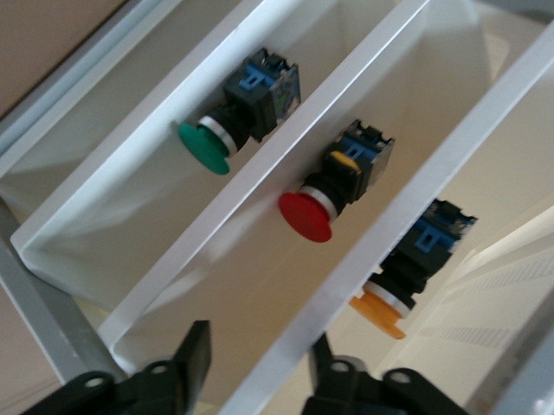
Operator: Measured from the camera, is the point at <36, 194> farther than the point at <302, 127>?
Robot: Yep
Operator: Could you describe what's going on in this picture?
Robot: Three push-button switches with green, red and orange caps lie in separate compartments of a pale divided bin. Each has a dark body with some blue on it. Two black gripper fingers reach in from the bottom of the view.
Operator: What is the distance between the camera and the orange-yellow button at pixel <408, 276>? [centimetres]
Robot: 19.9 cm
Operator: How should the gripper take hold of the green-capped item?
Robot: Gently, by its dark body.
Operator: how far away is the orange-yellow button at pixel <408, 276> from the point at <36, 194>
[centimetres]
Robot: 23.9 cm
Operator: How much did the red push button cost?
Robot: The photo can't tell us its price.
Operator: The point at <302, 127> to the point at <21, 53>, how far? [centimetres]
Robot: 17.1 cm
